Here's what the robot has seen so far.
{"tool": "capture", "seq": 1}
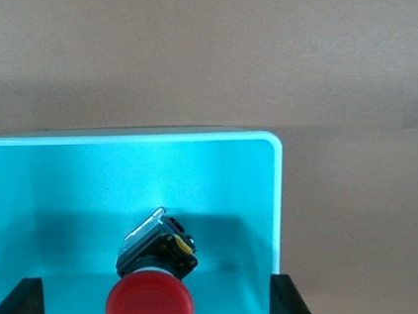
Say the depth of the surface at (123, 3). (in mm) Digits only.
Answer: 209
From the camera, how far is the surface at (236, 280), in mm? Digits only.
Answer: 236
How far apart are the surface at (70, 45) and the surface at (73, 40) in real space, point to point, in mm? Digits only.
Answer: 4
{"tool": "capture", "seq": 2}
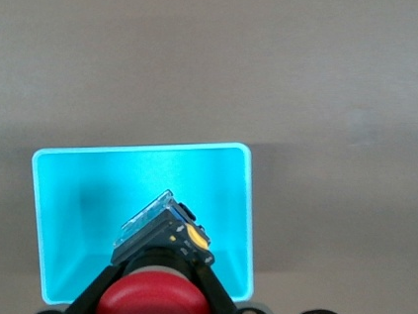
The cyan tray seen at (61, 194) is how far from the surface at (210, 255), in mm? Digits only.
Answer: 154
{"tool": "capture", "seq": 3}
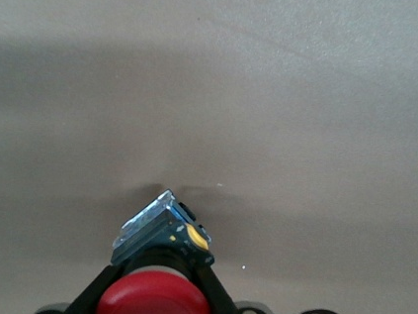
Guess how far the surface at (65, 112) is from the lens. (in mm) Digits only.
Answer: 188
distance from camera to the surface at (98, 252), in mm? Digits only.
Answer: 211
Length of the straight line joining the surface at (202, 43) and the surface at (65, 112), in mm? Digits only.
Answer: 76
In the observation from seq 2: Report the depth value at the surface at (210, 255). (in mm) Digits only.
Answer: 171
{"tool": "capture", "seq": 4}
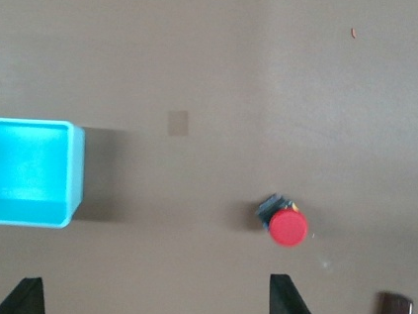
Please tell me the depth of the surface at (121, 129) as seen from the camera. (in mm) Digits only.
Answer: 445
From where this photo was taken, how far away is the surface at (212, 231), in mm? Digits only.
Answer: 466
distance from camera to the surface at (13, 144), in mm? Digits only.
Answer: 439
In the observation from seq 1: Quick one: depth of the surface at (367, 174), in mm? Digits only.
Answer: 243
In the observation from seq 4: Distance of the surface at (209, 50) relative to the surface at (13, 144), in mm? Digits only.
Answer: 256
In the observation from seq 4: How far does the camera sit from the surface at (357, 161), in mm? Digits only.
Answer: 467
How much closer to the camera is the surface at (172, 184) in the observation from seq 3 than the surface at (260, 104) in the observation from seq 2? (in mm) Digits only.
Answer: 111
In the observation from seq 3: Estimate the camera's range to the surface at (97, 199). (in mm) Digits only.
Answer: 203
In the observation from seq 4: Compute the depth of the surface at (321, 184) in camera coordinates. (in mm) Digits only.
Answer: 468
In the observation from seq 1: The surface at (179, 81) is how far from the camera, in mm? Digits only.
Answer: 221
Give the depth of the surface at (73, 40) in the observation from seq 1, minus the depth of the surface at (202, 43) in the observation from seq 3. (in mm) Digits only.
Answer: 28
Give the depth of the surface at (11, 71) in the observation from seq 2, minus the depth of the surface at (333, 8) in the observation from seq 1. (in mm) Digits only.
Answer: 80
